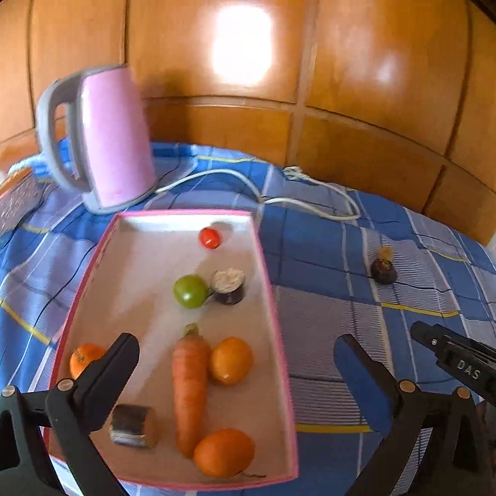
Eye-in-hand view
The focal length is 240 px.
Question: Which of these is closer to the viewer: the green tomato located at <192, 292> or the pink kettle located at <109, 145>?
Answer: green tomato

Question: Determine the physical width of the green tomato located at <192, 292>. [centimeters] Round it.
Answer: 3

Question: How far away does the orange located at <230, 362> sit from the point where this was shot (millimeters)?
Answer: 166

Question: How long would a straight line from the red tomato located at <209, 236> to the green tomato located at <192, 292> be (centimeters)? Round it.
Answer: 9

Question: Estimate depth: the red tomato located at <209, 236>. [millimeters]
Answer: 277

